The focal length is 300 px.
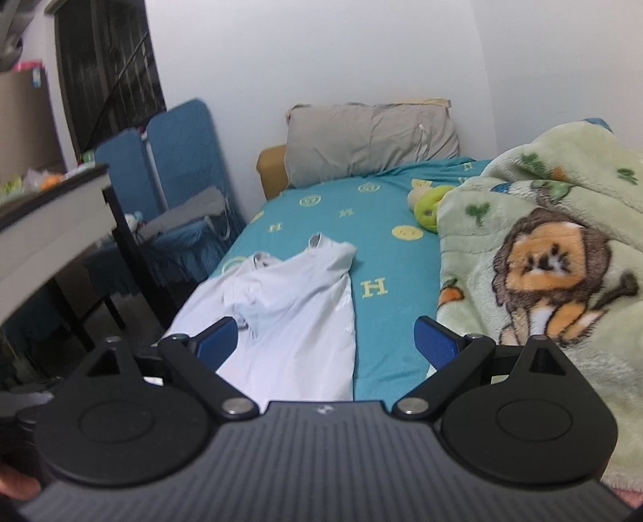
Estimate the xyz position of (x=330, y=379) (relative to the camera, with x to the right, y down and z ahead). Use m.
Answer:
(0.005, 0.149, 0.318)

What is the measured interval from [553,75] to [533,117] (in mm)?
229

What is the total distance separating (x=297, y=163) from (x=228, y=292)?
2.424ft

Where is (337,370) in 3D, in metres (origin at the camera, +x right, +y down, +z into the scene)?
(0.013, 0.141, 0.327)

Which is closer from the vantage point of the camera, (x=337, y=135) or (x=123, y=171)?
(x=337, y=135)

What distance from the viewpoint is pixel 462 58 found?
3.376 ft

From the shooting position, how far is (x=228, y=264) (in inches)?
27.85

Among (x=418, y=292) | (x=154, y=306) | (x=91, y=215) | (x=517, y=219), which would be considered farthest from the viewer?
(x=154, y=306)

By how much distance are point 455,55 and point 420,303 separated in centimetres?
119.8

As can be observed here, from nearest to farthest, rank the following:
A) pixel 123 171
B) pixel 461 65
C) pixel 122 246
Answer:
pixel 122 246
pixel 461 65
pixel 123 171

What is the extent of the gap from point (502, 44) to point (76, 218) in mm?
1568

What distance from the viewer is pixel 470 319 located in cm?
33.0

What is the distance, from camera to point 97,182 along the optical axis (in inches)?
25.90

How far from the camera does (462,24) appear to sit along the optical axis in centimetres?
95.1

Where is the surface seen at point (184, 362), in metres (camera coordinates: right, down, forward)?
(-0.038, 0.030, 0.069)

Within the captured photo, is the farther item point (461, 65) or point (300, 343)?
point (461, 65)

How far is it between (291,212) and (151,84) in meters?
1.159

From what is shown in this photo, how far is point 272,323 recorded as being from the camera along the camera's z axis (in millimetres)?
425

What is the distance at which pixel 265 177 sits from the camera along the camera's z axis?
1.223 m

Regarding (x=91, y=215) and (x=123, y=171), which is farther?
(x=123, y=171)

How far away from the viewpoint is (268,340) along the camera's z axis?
40.3cm

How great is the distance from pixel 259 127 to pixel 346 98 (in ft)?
1.346

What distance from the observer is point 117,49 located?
3.669 feet
